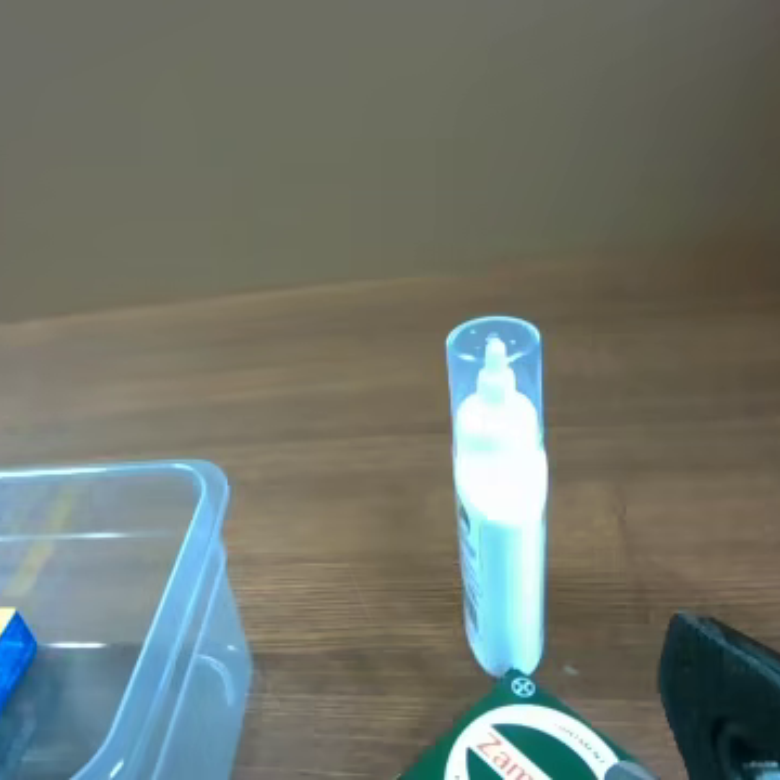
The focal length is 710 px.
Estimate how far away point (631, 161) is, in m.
0.539
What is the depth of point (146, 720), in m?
0.172
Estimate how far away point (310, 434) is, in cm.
43.4
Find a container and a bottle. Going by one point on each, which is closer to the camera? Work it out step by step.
Container: at (81, 544), depth: about 29.6 cm
Bottle: at (514, 508), depth: about 21.7 cm
Depths: 21.7 < 29.6
Answer: bottle
